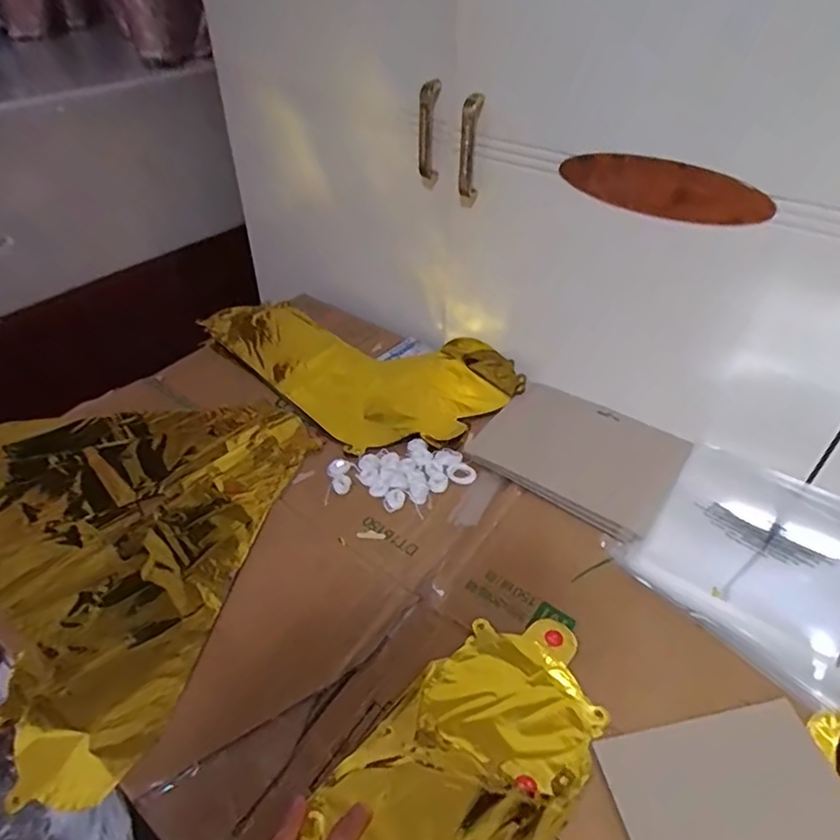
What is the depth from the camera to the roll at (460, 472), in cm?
62.9
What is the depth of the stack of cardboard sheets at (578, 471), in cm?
65.9
